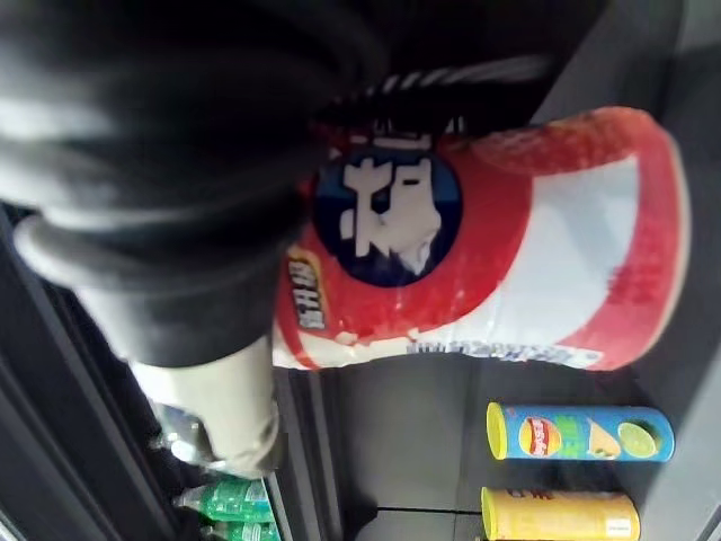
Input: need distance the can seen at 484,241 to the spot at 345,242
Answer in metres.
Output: Around 0.030 metres, point to point.
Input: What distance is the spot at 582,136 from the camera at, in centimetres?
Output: Roughly 7.2 centimetres from the viewpoint.
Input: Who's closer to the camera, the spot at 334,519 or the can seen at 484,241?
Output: The can seen at 484,241 sits closer.
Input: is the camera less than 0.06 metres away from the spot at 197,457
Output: no
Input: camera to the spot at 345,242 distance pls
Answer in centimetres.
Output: It's about 7.4 centimetres away.
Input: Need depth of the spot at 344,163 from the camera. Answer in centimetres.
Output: About 7.5 centimetres from the camera.
